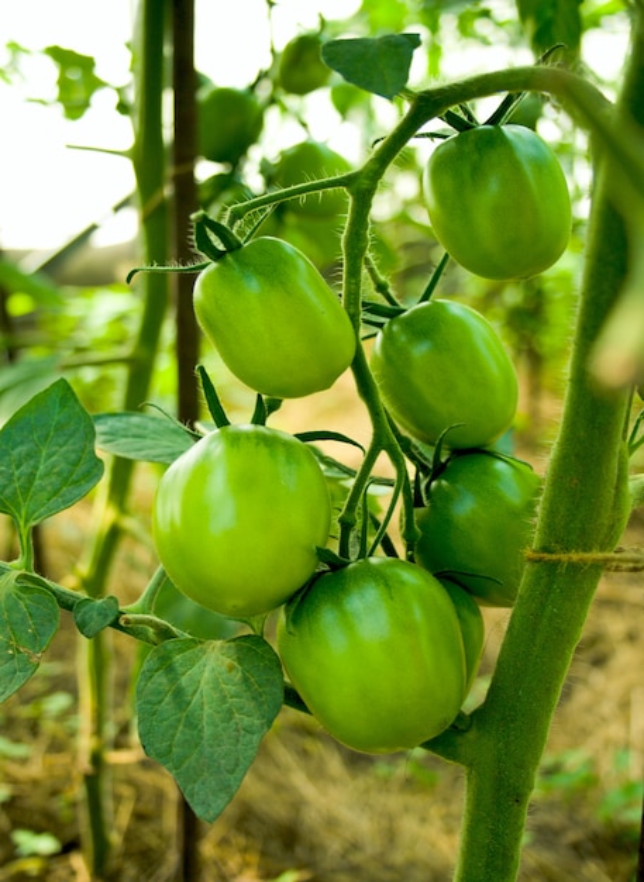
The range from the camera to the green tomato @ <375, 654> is 16.6 in.
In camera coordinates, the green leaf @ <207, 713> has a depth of 16.2 in.
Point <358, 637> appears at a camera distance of 16.6 in.
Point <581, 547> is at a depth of 17.1 in.
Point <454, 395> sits 19.3 in from the camera.
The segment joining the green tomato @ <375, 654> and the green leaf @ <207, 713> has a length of 2.1 in.
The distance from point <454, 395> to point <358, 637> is 4.3 in.
